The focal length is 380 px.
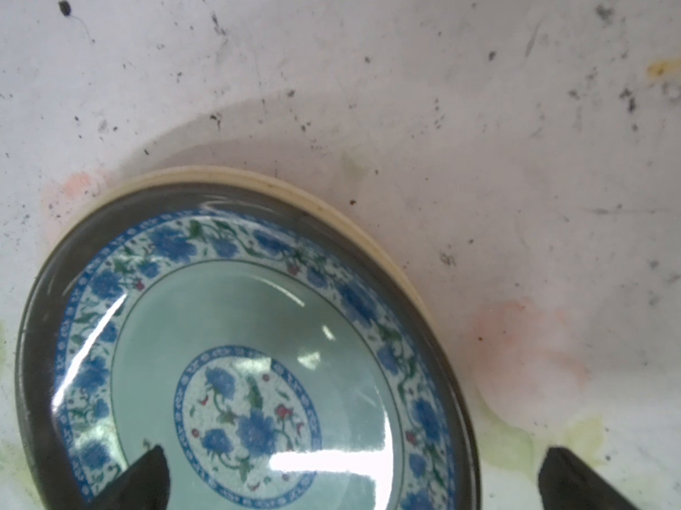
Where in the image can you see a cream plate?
(293,185)

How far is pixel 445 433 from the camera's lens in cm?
9.6

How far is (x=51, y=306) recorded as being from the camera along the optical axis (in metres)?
0.129

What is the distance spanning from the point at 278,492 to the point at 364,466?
0.108ft

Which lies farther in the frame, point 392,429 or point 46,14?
point 46,14

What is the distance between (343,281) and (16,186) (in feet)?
0.449

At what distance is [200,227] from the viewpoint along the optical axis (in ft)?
0.366

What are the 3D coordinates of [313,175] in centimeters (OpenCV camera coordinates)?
(-0.8, -2.3, 12.1)

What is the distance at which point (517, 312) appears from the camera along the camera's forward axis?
114 mm

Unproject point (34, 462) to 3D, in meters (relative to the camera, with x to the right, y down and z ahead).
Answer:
(-0.109, 0.069, 0.140)

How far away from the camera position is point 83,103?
5.36 inches

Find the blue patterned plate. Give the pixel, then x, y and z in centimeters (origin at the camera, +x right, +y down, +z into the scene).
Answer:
[246, 392], at (-3.0, 4.2, 12.4)

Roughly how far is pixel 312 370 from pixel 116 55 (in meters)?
0.116

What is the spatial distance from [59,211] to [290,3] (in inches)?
4.38

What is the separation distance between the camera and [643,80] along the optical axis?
0.095 m

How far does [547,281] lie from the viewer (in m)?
0.110

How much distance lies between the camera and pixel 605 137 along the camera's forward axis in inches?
3.91
